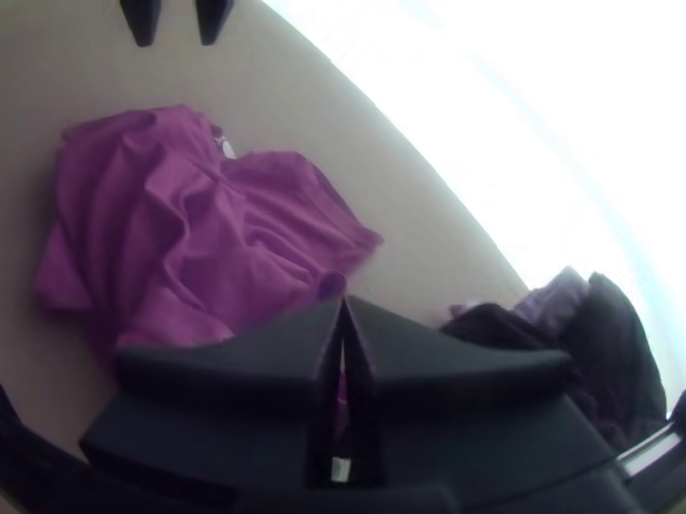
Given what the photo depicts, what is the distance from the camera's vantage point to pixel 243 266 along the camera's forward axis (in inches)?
7.76

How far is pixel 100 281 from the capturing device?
16.2 cm

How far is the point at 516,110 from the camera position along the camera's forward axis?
17.98 inches

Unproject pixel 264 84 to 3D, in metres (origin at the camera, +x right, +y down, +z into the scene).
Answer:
(-0.105, -0.224, 0.377)

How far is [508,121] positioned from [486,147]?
0.064 metres

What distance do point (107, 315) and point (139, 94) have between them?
0.250 metres

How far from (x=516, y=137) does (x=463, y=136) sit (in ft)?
0.334

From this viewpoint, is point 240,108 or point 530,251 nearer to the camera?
point 240,108

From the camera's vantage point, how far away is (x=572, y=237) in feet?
1.587

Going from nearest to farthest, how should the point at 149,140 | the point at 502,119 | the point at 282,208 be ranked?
the point at 149,140 < the point at 282,208 < the point at 502,119

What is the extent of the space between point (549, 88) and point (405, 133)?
26.3 cm

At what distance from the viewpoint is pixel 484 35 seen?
1.399ft

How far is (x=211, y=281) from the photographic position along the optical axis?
0.619ft

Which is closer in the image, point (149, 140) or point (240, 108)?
point (149, 140)

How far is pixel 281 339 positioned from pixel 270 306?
14.4 cm

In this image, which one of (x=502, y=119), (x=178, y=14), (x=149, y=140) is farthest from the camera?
(x=502, y=119)

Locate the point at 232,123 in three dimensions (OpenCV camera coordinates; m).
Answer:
(-0.122, -0.143, 0.321)

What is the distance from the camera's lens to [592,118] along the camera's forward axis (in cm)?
37.7

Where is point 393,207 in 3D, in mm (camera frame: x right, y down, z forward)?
(60, -57, 380)

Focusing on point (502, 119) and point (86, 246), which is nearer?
point (86, 246)

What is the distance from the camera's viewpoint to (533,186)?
49.5 cm

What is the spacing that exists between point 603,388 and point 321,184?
0.310 meters

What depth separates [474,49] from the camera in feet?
1.470
